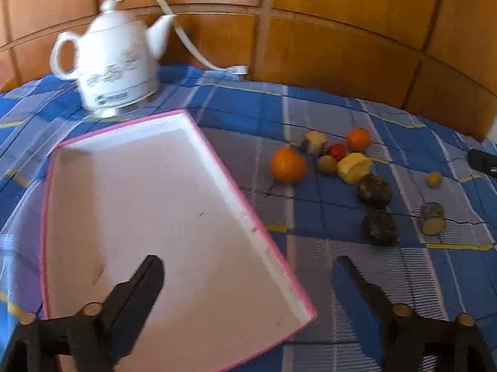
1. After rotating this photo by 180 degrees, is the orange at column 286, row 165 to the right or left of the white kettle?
left
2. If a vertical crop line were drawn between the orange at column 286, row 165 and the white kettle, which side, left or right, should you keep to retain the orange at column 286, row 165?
right
